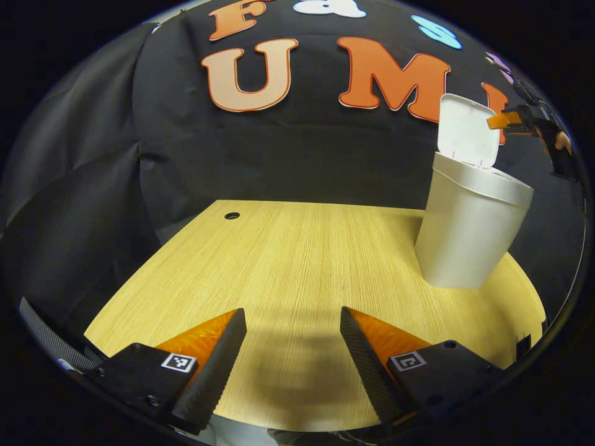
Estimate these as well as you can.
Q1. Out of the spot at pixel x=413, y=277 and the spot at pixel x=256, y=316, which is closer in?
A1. Of the spot at pixel x=413, y=277 and the spot at pixel x=256, y=316, nearest the camera position is the spot at pixel x=256, y=316.

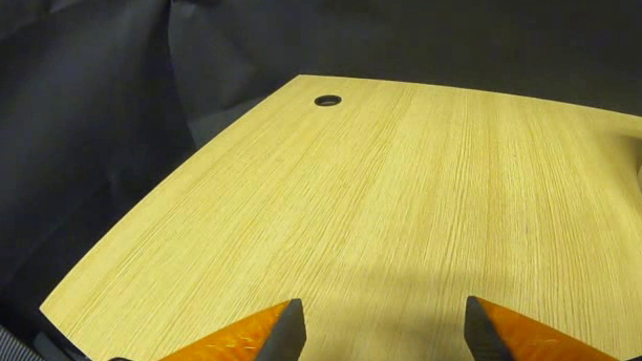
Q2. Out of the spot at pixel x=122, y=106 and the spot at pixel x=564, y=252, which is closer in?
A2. Of the spot at pixel x=122, y=106 and the spot at pixel x=564, y=252, nearest the camera position is the spot at pixel x=564, y=252.

